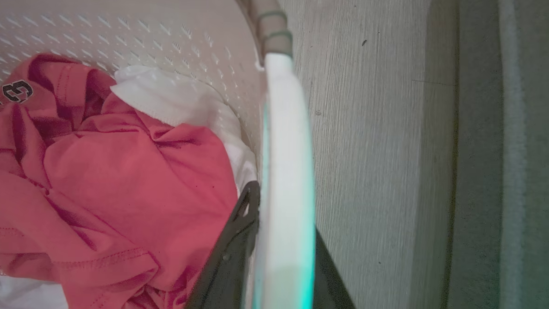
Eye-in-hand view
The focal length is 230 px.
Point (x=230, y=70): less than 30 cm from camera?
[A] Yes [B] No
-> [A]
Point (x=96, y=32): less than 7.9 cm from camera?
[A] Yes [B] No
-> [B]
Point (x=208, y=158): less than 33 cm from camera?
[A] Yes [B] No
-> [A]
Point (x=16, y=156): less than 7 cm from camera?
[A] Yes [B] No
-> [B]
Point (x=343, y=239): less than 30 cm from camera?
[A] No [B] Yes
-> [B]
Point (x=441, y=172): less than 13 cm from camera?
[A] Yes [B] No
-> [B]
